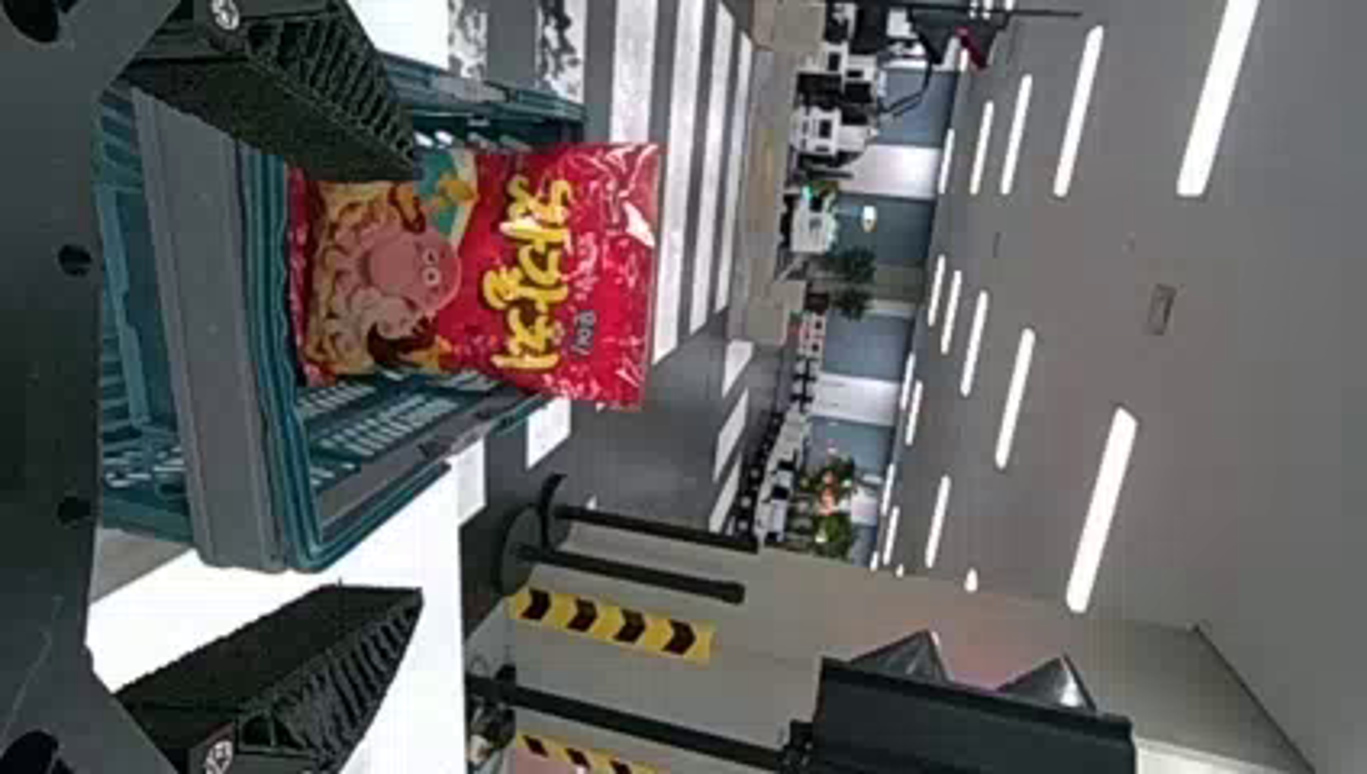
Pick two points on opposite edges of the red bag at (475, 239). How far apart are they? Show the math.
Real span ~ 13.8 cm
Edge pixels: (475, 153), (475, 366)
Apparent span = 366 - 153 = 213 px
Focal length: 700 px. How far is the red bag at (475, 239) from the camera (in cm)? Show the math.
Distance = focal length * real span / apparent span = 700 * 13.8 / 213 = 45.4 cm
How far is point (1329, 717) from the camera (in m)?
2.11
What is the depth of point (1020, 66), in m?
7.87
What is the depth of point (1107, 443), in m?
4.03
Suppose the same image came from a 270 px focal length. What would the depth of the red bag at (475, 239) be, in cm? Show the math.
Distance = focal length * real span / apparent span = 270 * 13.8 / 213 = 17.5 cm
